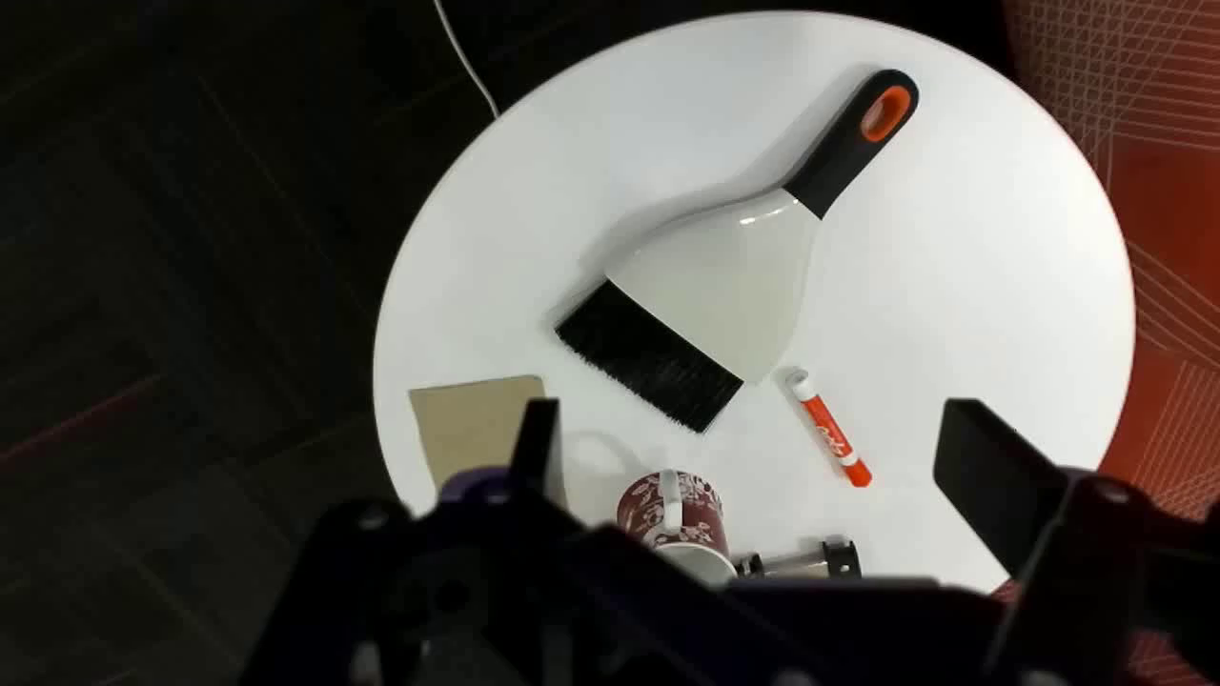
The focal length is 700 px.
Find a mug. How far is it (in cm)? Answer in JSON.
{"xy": [671, 511], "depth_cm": 49.8}
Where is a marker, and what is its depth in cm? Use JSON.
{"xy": [858, 473], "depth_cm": 57.7}
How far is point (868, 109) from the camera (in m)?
0.46
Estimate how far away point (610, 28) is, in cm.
108.9
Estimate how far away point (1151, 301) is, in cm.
82.9
